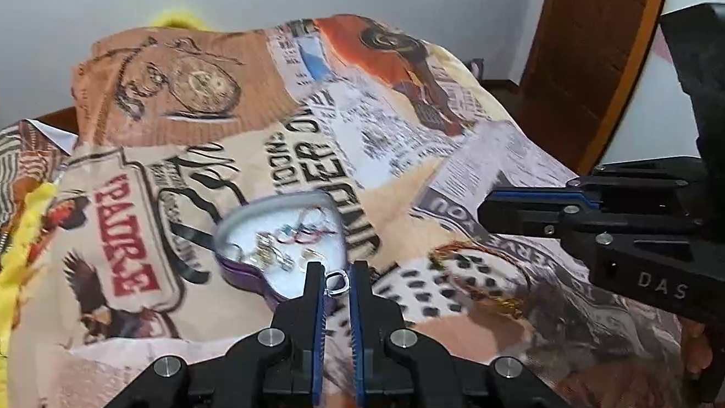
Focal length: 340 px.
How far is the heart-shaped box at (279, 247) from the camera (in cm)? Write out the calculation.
Real span ~ 9.4 cm
Endpoints: (221, 267), (342, 227)
Apparent span = sqrt((342 - 221)**2 + (267 - 227)**2) = 127 px
Distance from the camera = focal length * real span / apparent span = 340 * 9.4 / 127 = 25.2 cm
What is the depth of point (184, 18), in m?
1.124
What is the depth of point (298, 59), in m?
0.693
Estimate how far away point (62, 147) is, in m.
0.637
